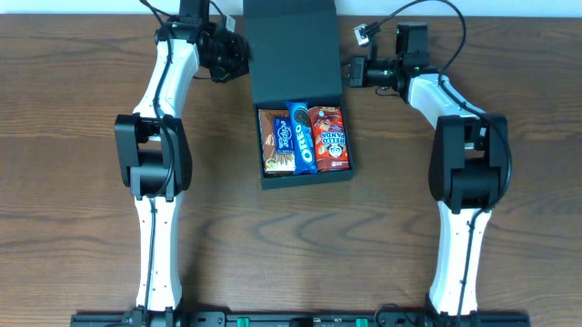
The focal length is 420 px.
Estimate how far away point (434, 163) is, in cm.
62.1
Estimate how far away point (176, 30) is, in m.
0.72
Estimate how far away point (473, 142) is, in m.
0.62
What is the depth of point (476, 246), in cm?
62.8
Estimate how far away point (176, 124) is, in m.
0.59
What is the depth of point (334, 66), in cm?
91.5
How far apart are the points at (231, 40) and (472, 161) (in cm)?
53.6
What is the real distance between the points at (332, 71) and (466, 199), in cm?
44.0
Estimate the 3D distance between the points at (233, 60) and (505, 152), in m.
0.55
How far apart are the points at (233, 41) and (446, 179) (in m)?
0.52
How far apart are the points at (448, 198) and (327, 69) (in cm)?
44.5
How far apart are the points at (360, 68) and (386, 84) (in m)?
0.07
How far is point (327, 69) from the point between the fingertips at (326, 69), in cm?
0.5
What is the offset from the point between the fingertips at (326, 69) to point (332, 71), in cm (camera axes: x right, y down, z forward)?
1.1, 0.6, -1.1
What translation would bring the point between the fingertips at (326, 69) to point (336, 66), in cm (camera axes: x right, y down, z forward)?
1.8, -0.2, -1.7
